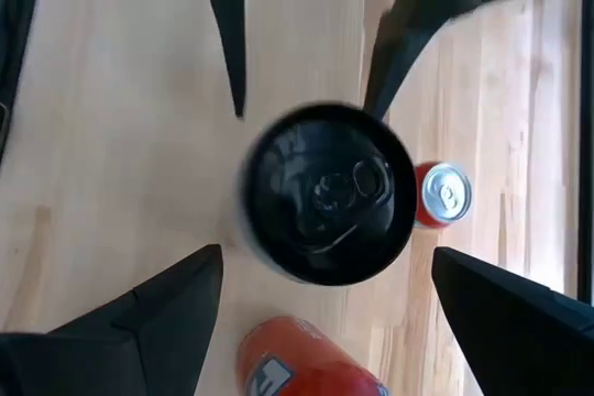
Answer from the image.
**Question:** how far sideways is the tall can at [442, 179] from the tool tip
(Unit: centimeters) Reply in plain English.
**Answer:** Roughly 11.7 cm to the right.

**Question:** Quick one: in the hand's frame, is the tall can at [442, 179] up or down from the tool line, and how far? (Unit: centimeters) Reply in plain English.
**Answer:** Move the gripper 4.3 cm down.

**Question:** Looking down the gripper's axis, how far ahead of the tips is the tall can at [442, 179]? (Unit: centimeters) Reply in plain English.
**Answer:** Estimated 21.6 cm.

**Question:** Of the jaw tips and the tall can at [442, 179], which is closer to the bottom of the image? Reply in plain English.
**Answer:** The jaw tips are closer to the bottom edge than the tall can at [442, 179].

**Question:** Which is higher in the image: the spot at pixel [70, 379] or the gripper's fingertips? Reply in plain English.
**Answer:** In the image, the gripper's fingertips appear higher than the spot at pixel [70, 379].

